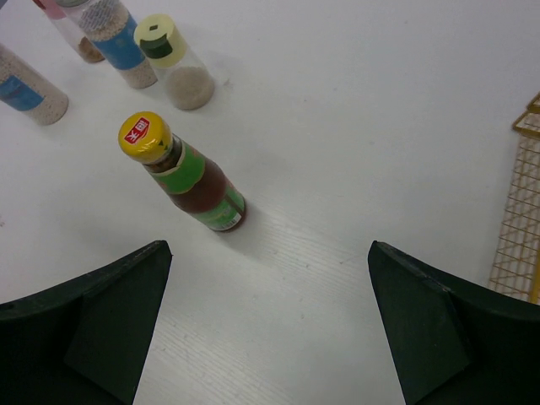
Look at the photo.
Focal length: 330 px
<question>Estimate how far from the lens the surface at x=328, y=34 is.</question>
<answer>43.5 cm</answer>
<question>How far back is the surface at x=77, y=40 relative to the surface at x=43, y=306, as seen by the camera?</question>
<answer>38.5 cm</answer>
<question>Which would the camera see as farther away: the surface at x=137, y=327 or the surface at x=325, y=316?</question>
<answer>the surface at x=325, y=316</answer>
<question>How far back from the lens is the surface at x=505, y=175?</question>
<answer>33.9 cm</answer>
